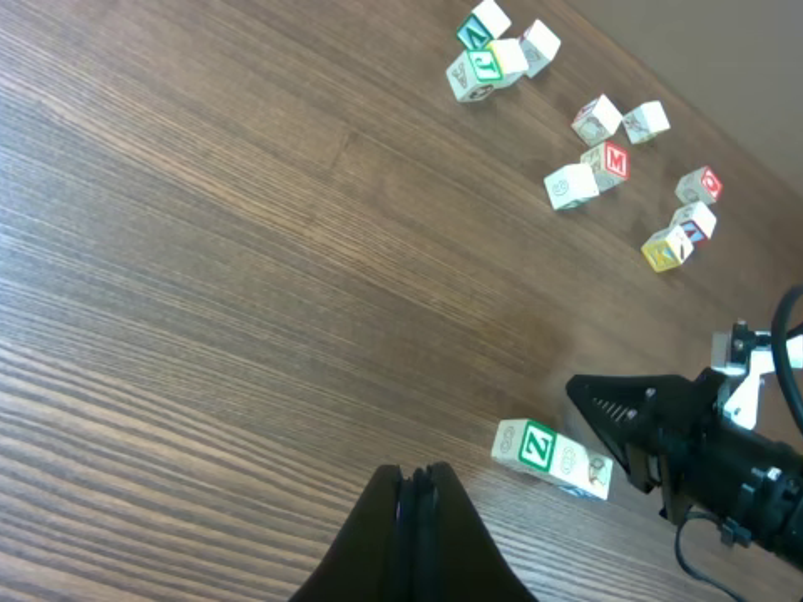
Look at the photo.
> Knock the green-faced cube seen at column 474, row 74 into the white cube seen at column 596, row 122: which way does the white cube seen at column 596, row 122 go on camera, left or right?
right
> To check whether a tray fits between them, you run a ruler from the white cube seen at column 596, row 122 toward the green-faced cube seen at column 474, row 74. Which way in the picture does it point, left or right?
left
